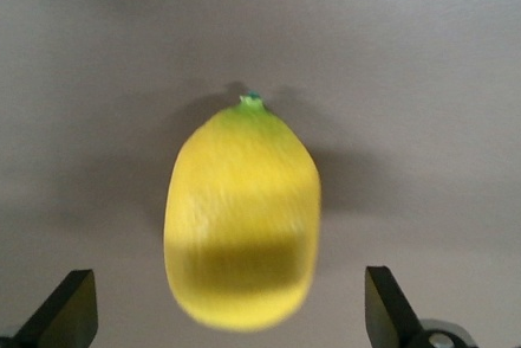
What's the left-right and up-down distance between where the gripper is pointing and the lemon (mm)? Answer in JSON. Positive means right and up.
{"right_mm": 4, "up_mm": 24}

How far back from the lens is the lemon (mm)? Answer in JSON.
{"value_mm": 153}

